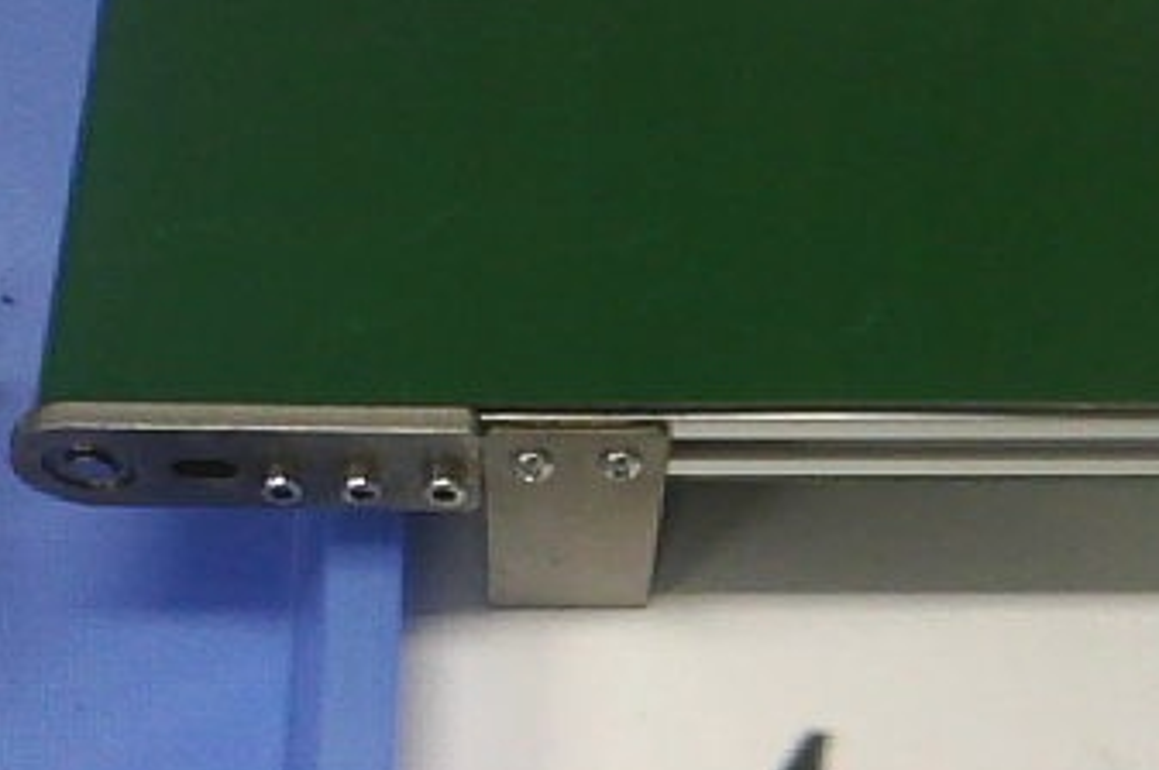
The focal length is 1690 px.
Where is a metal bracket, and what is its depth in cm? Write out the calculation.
Position in the image: (572, 489)
Edge pixels: (490, 512), (662, 512)
Size in pixels = 662 - 490 = 172 px
Real size ≈ 3.2 cm
Depth = focal length * real size / size in pixels = 1690 * 3.2 / 172 = 31.4 cm
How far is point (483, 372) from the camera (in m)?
0.295
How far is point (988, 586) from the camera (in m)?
0.369
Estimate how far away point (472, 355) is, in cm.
29.7
